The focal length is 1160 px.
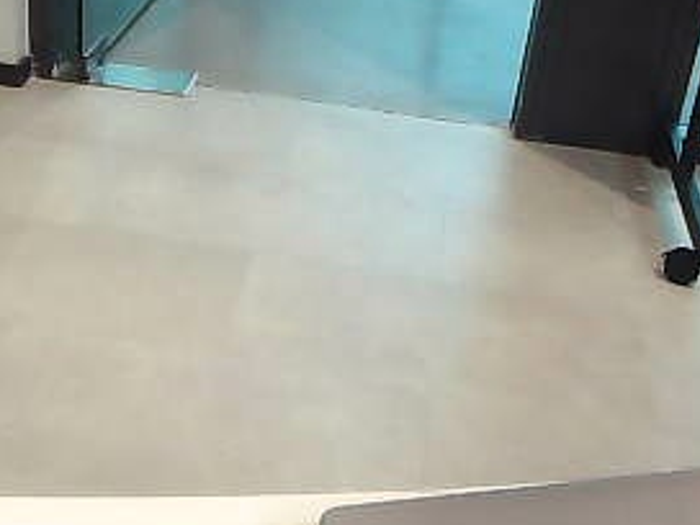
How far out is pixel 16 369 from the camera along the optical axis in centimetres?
163.2

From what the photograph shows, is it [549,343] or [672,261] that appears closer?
[549,343]

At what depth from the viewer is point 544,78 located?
2.450 metres

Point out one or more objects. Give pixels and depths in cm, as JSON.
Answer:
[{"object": "wheeled board stand", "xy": [688, 253], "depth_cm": 203.2}]

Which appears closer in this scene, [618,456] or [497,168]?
[618,456]

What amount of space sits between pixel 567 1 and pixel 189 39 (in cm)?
97.5

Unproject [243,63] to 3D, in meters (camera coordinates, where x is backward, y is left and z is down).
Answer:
(-2.755, 0.253, -0.476)

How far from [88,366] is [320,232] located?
0.559 meters

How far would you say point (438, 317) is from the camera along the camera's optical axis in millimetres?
1874

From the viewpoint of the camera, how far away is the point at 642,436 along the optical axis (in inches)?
65.96

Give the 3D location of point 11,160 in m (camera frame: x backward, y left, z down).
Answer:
(-2.186, 0.649, -0.194)

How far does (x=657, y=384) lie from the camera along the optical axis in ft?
5.862

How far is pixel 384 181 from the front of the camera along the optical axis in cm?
228.3

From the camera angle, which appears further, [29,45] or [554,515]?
[29,45]

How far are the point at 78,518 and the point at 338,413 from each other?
1199 mm

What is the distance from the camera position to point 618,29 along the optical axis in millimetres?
2363

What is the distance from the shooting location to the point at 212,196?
214.3 cm

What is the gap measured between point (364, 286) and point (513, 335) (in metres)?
0.249
